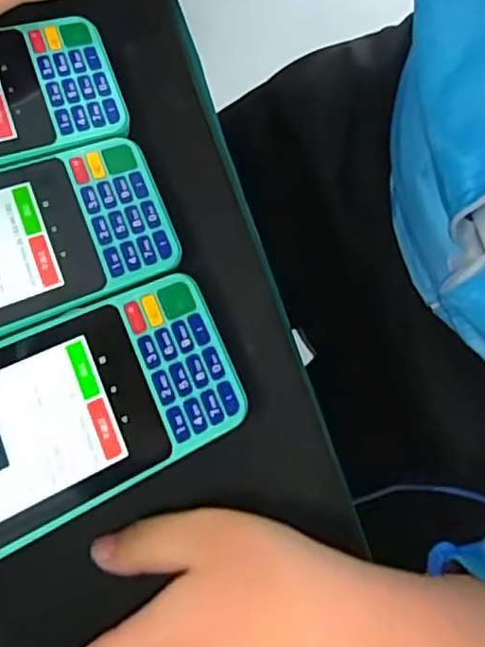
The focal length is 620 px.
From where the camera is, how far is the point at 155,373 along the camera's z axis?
28.4 cm

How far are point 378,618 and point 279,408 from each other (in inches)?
3.31

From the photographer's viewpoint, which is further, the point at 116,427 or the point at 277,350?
the point at 277,350

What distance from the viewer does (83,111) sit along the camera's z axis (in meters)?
0.289

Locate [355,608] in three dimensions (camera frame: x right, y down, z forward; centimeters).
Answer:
(4.0, 10.0, 27.7)

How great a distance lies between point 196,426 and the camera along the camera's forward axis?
287mm

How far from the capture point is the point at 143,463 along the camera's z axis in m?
0.275

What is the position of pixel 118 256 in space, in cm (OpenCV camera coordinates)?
(-5.8, -3.2, 28.5)

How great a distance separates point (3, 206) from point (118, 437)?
112 mm

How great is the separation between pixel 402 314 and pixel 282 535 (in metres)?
0.246

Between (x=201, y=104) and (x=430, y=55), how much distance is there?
5.36 inches

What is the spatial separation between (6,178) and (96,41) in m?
0.091

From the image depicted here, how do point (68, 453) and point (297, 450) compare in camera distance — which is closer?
point (68, 453)

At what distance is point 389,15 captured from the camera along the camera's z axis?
1.670 ft

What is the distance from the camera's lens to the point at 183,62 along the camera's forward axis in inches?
13.28

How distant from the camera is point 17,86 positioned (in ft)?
0.922

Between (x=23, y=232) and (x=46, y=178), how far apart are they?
0.029 meters

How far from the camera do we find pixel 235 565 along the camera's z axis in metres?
0.280

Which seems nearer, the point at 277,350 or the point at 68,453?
the point at 68,453

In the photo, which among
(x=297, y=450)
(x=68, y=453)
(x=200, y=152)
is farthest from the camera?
(x=200, y=152)

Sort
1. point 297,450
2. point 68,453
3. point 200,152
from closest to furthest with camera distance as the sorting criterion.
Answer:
point 68,453
point 297,450
point 200,152

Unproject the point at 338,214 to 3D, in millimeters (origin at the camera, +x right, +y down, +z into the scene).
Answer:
(75, -89, 488)

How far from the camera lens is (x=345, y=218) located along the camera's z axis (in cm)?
48.8
